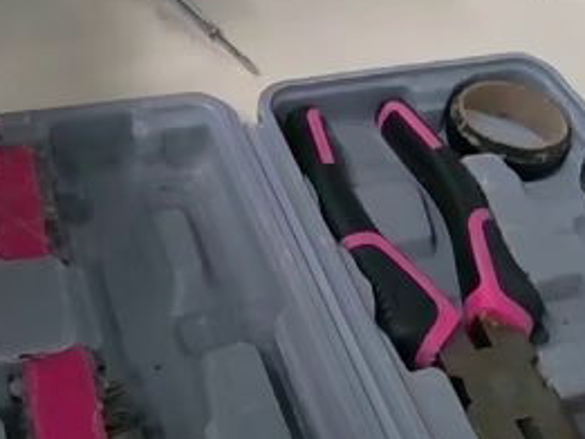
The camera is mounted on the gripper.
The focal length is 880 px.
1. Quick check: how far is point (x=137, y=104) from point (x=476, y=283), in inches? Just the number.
4.6
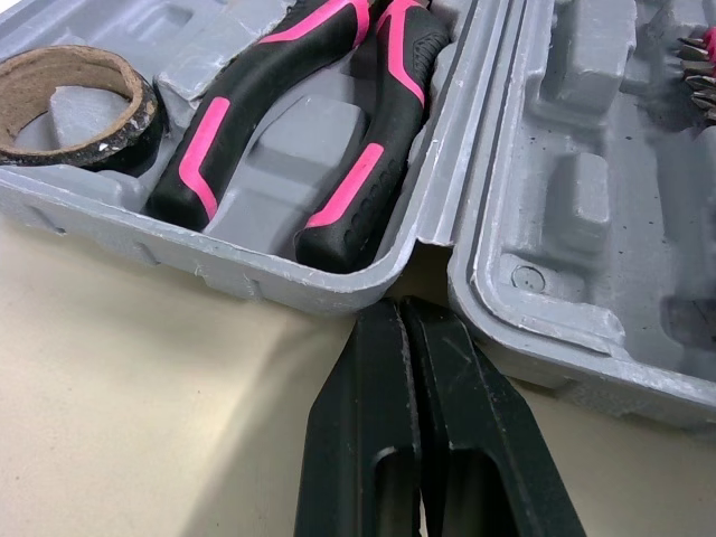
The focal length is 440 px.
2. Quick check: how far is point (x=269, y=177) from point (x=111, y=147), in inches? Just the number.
1.4
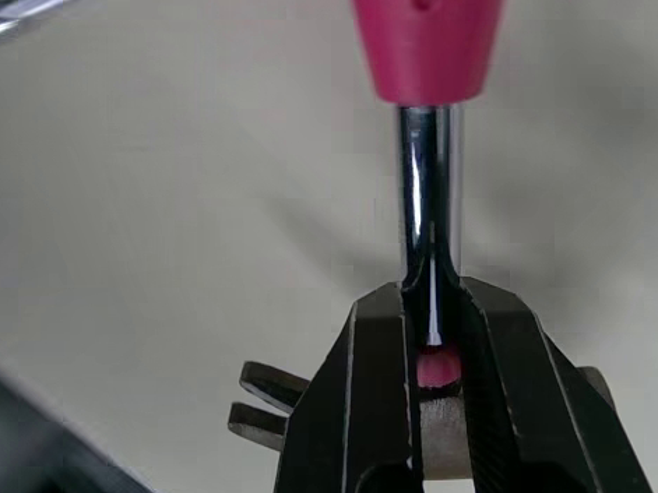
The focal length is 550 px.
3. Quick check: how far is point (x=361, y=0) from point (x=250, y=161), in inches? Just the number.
3.0
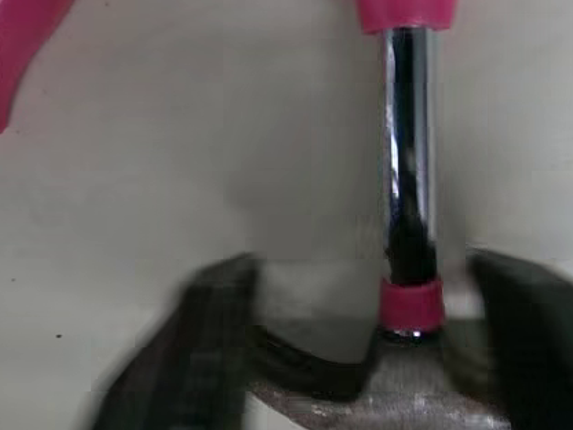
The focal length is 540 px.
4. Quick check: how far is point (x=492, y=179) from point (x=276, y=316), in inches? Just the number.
2.0
